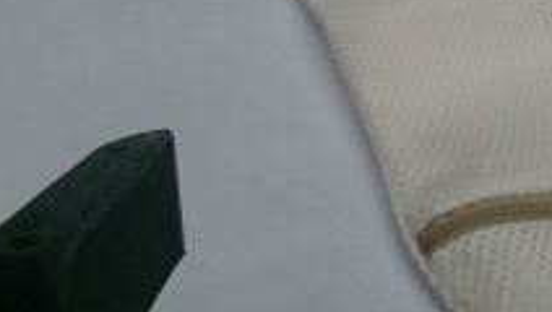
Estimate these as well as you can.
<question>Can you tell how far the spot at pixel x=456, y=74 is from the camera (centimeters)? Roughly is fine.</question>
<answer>25 centimeters</answer>
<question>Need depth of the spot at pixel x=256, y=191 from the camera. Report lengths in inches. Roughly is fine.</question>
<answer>9 inches</answer>
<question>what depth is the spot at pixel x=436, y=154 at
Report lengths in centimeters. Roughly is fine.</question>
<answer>22 centimeters</answer>
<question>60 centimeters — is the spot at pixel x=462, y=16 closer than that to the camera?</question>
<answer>Yes</answer>
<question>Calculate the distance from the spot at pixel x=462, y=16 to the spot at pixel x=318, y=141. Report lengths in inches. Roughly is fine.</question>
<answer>4 inches</answer>
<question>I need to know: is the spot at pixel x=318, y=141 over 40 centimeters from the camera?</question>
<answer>No</answer>
